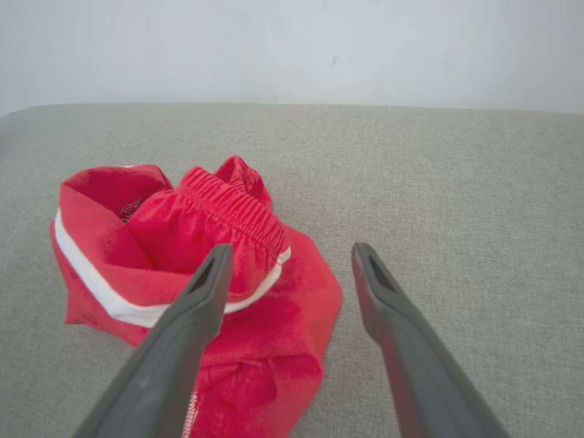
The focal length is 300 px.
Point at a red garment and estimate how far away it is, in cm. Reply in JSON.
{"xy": [143, 229], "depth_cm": 15.4}
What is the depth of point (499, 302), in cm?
19.3
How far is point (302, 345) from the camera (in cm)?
14.8
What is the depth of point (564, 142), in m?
0.296
